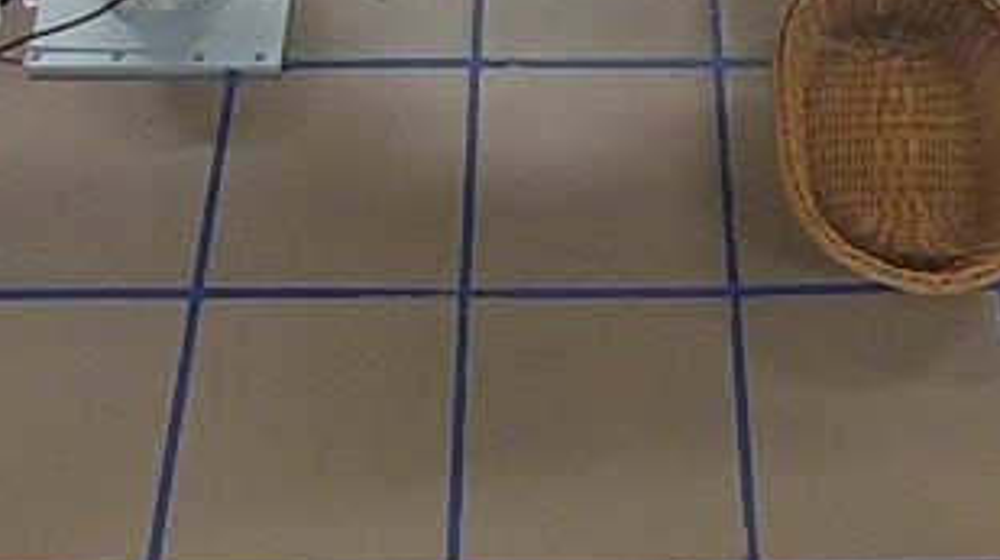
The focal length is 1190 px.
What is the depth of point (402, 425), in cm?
100.5
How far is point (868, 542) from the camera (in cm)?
95.5
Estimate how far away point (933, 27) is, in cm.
117.1
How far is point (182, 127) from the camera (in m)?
1.150
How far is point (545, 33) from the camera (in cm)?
119.5
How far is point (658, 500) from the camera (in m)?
0.974
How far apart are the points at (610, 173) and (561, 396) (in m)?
0.217
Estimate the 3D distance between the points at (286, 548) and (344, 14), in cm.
52.1
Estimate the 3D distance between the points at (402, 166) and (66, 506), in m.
0.400
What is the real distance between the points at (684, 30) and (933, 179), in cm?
28.3
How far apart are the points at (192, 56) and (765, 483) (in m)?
0.675
